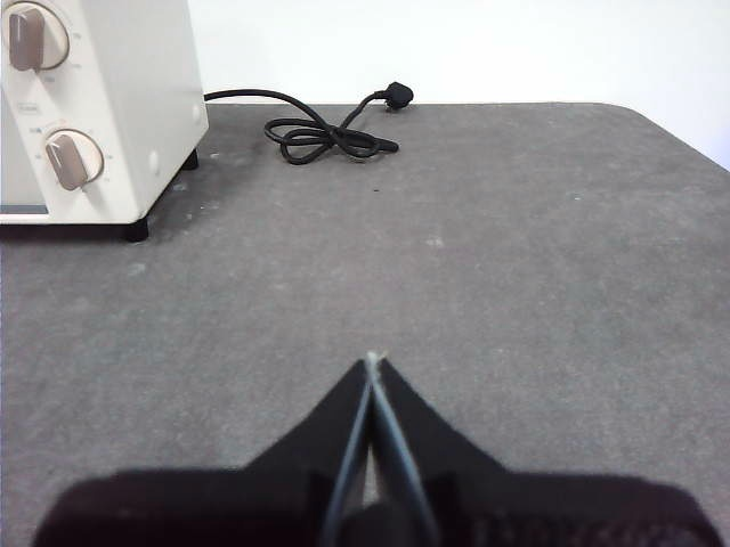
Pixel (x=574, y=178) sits 520 millimeters from the camera.
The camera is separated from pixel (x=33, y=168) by 342 millimeters.
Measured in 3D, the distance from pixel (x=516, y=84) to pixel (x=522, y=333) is 514 millimeters.
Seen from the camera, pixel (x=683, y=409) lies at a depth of 273 millimeters.
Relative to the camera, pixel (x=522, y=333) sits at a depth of 321 millimeters.
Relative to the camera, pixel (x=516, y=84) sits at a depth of 723 millimeters.
